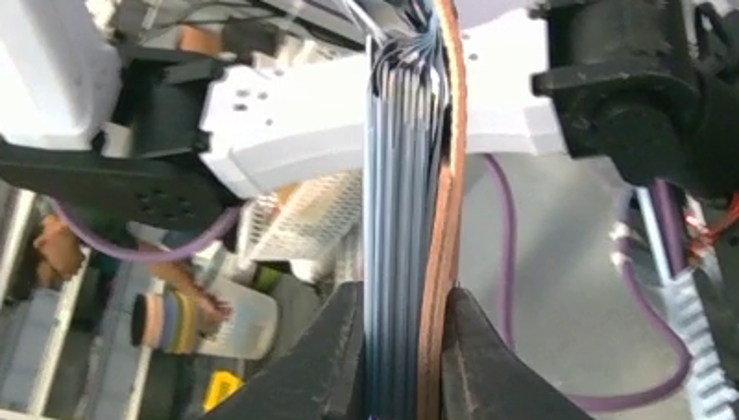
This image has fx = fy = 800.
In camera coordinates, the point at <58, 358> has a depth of 141.2 inches.
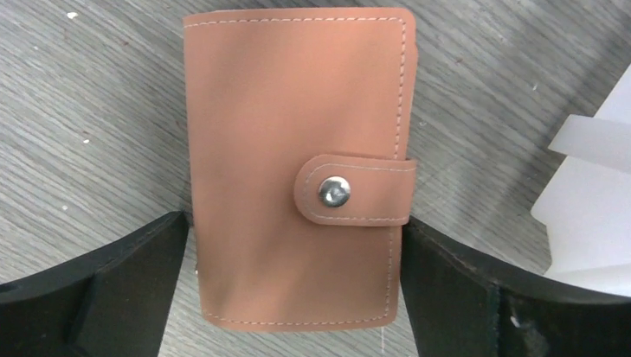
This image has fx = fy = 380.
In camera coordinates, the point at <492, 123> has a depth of 5.7 inches.
